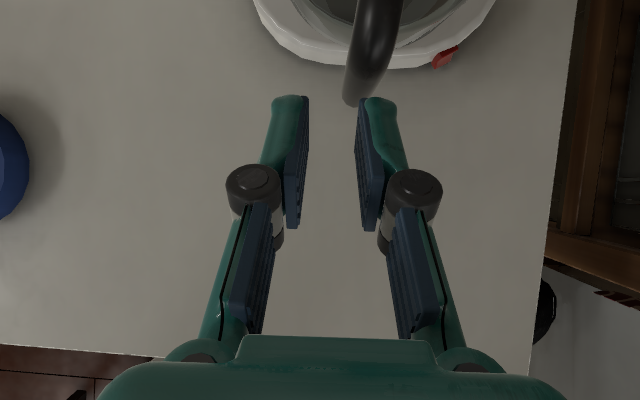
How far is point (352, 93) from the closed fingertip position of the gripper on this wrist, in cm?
6.1

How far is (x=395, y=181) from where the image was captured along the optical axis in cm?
10.3

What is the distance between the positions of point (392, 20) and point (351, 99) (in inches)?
2.51

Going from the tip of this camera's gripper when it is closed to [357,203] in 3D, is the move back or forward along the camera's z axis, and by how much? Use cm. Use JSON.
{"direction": "forward", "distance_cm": 16.7}

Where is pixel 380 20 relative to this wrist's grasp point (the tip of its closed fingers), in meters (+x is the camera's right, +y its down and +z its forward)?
(0.017, -0.045, -0.001)

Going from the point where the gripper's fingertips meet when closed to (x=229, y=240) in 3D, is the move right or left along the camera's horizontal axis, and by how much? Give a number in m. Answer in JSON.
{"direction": "left", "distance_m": 0.028}

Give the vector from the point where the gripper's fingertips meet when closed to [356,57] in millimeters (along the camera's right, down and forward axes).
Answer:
(10, -37, 12)

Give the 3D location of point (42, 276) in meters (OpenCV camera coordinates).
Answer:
(-0.226, 0.062, 0.309)

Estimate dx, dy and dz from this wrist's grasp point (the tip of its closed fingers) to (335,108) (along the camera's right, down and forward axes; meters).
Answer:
(0.008, -0.053, 0.162)

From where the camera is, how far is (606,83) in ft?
1.77

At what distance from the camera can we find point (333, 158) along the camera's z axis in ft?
0.98

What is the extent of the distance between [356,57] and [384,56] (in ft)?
0.04

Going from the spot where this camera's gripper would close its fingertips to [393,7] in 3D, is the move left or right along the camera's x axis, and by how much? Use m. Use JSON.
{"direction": "right", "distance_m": 0.021}

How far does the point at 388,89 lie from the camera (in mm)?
296

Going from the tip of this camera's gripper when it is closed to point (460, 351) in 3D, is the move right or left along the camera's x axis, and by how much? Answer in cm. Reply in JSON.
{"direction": "right", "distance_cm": 2.1}

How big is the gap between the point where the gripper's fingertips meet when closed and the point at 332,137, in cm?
16.7

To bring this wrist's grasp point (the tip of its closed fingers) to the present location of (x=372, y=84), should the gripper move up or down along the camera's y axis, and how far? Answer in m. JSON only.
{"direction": "up", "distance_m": 0.031}

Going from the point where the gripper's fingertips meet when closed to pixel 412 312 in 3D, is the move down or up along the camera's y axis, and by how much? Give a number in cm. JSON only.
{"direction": "down", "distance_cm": 4.4}

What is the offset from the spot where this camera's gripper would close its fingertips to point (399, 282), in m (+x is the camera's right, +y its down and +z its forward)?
(0.016, 0.040, -0.038)
